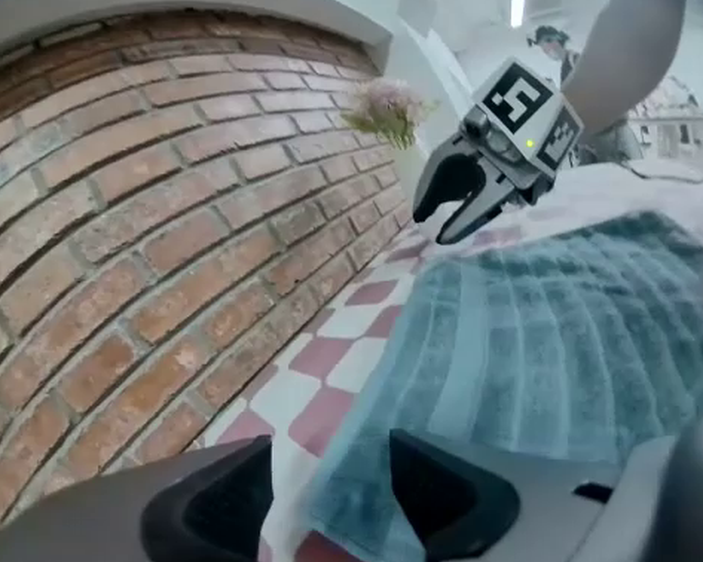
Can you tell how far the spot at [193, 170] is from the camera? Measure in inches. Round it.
10 inches.
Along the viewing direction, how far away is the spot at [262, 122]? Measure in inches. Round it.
14 inches.
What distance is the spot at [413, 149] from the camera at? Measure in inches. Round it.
15 inches.
